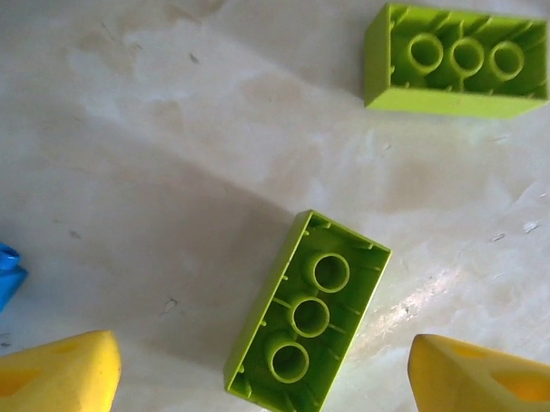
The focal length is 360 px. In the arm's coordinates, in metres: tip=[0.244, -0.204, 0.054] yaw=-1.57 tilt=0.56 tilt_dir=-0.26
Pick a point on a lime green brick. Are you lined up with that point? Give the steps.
Lime green brick: pixel (309, 318)
Spot straight below the gripper: (252, 330)
Offset right in the image: about 0.021 m
Offset up in the image: about 0.002 m
Image right, in the arm's axes = (cos(yaw), sin(yaw)) = (cos(-1.57), sin(-1.57)) = (0.001, -1.000)
Image up, in the arm's axes = (-sin(yaw), cos(yaw)) = (1.000, 0.001)
Move = offset right * image right + offset up * image up = 0.021 * (0.001, -1.000) + 0.002 * (1.000, 0.001) = (0.002, -0.021) m
Goal = tip + move = (0.244, -0.204) + (0.002, -0.021) = (0.246, -0.225) m
Distance to move = sqrt(0.002^2 + (-0.021)^2) = 0.021 m
Lined up (within 0.02 m)? 0.021 >= 0.02, so no
